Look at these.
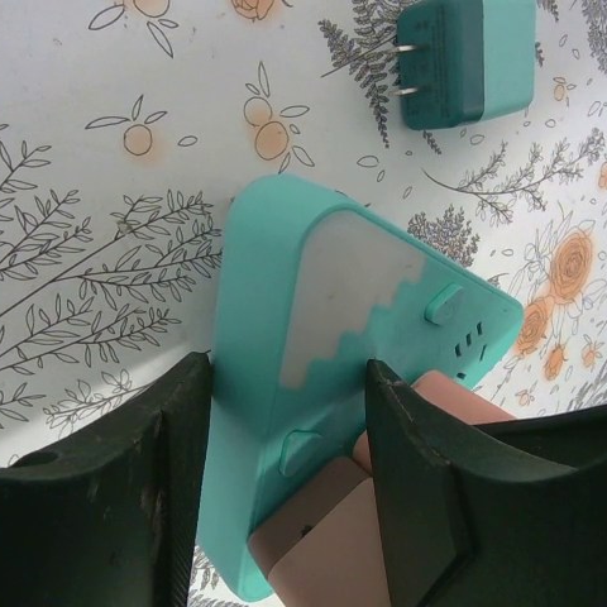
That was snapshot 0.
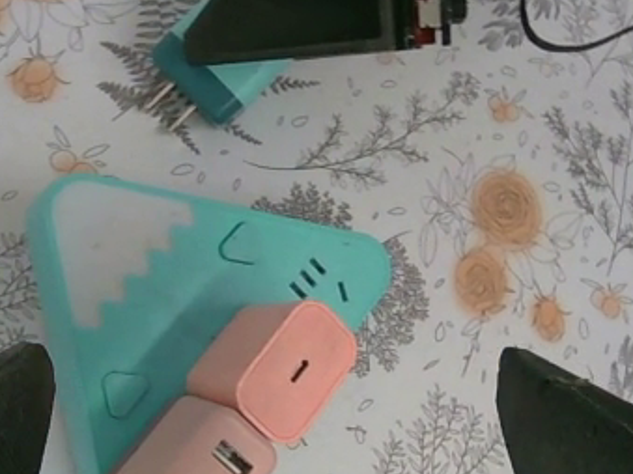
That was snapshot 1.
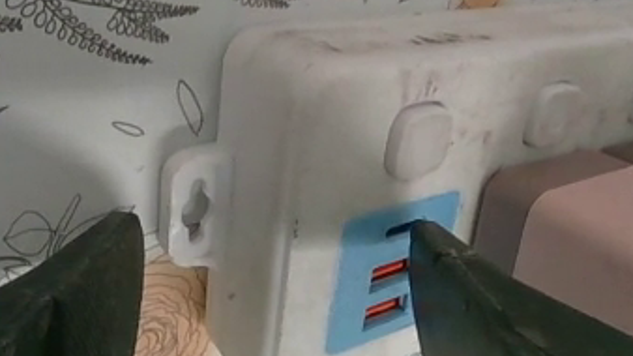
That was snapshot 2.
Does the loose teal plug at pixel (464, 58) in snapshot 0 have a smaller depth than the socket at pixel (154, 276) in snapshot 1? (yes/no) Yes.
